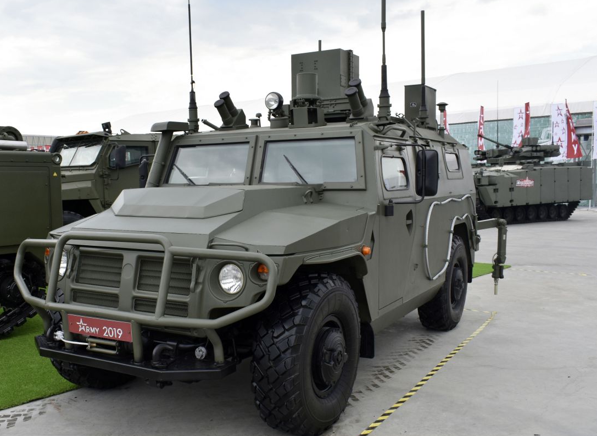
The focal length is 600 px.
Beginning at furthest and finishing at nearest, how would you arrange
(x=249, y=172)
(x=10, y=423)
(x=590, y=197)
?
(x=590, y=197) > (x=249, y=172) > (x=10, y=423)

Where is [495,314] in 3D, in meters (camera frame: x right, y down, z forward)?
(2.47, 1.20, 7.55)

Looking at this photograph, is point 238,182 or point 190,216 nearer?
point 190,216

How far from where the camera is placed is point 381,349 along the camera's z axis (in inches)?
234

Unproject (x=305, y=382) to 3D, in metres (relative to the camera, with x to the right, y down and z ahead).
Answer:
(0.04, 0.99, 3.65)

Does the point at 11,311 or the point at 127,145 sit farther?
the point at 127,145

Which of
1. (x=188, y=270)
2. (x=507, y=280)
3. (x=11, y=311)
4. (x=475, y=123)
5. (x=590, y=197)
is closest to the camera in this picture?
(x=188, y=270)

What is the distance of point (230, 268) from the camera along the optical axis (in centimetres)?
350

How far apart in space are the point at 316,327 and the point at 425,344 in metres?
2.79

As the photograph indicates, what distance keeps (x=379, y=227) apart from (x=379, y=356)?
168 centimetres

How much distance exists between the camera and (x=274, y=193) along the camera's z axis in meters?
4.34

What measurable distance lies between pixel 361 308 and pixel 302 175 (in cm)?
118

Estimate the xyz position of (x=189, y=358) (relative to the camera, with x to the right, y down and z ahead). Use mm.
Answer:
(-665, 853, 3667)

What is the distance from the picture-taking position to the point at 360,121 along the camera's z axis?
5217 millimetres

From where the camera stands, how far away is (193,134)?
554 cm

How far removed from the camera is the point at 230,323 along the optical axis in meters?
3.31

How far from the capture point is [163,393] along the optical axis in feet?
15.6

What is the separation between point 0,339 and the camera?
6.34 metres

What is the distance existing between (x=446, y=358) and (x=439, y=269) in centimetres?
89

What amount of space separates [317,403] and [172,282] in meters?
1.18

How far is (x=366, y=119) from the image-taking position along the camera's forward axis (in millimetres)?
5401

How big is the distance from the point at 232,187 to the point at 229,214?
18.4 inches

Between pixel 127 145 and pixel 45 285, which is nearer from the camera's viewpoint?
pixel 45 285
